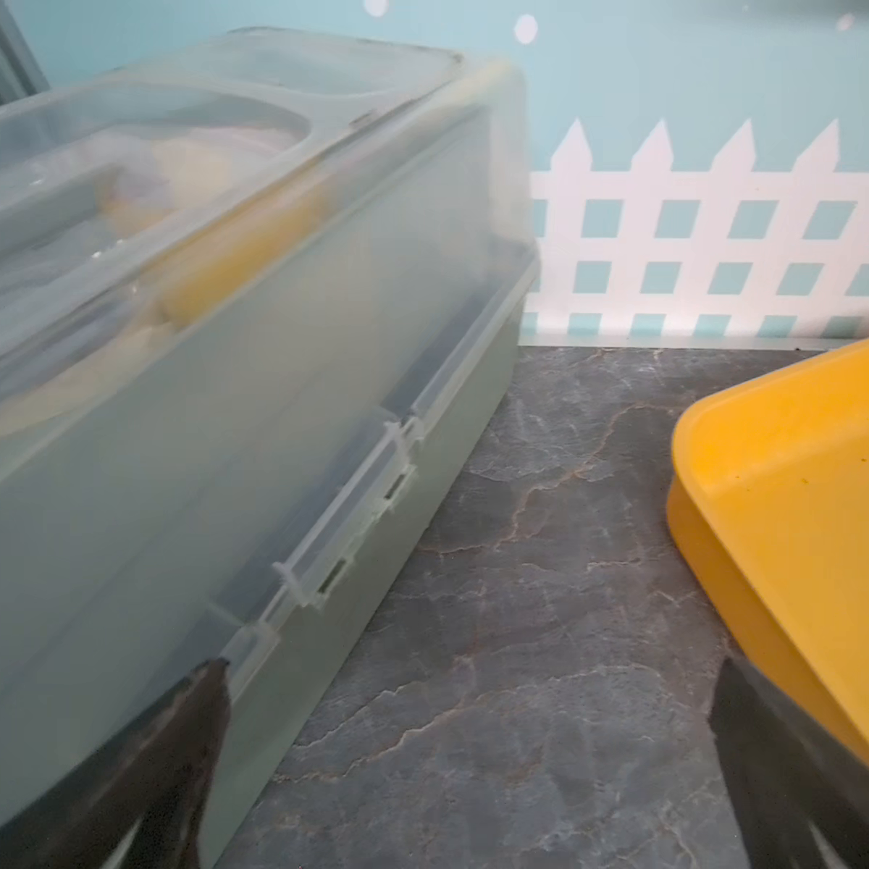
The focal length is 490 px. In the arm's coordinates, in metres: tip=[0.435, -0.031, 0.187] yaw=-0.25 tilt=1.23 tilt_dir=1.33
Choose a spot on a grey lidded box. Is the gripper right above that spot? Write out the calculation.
Grey lidded box: at (69, 376)
Spot straight below the gripper: (482, 824)
Gap right in the picture ≈ -0.084 m
Gap up in the picture ≈ 0.051 m
Picture right, in the arm's axes = (cos(yaw), sin(yaw)) = (cos(-0.25), sin(-0.25)) = (0.969, -0.247)
Picture up, in the arm's axes = (-sin(yaw), cos(yaw)) = (0.247, 0.969)
Move = gap right * picture right + gap up * picture up = -0.084 * (0.969, -0.247) + 0.051 * (0.247, 0.969) = (-0.069, 0.070) m
New position = tip + move = (0.435, -0.031) + (-0.069, 0.070) = (0.366, 0.039) m
Distance to move = sqrt((-0.069)^2 + 0.070^2) = 0.098 m
Lined up (within 0.02 m)? 0.098 >= 0.02, so no
